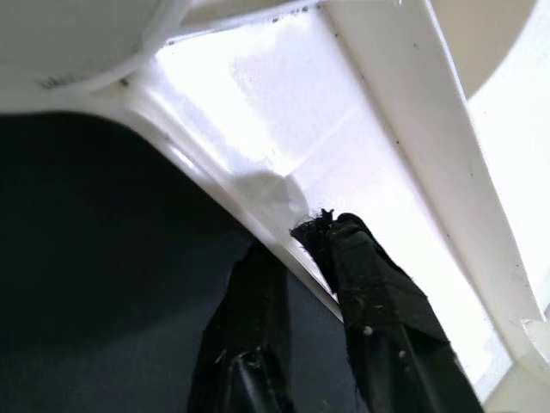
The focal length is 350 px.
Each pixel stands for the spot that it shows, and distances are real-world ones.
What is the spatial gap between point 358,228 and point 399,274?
0.061 feet

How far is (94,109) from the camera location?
0.09m

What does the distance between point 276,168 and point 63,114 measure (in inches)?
2.50

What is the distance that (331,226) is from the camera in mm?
89

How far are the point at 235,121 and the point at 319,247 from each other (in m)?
0.04

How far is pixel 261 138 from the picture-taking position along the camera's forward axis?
0.304ft

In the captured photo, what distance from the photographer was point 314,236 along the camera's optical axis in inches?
3.43

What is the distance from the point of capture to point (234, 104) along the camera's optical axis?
88 millimetres

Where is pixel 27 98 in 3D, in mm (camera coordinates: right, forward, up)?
(-66, 93, 28)

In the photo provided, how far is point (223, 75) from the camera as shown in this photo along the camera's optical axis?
0.09 metres

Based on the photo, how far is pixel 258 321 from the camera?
0.210ft

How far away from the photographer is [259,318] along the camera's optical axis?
64mm

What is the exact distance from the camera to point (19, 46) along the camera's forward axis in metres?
0.09

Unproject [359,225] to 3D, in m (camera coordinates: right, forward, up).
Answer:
(0.022, 0.092, -0.006)

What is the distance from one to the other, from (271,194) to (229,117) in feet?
0.07

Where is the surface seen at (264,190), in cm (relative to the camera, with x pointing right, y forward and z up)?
(-0.3, 9.3, 0.3)
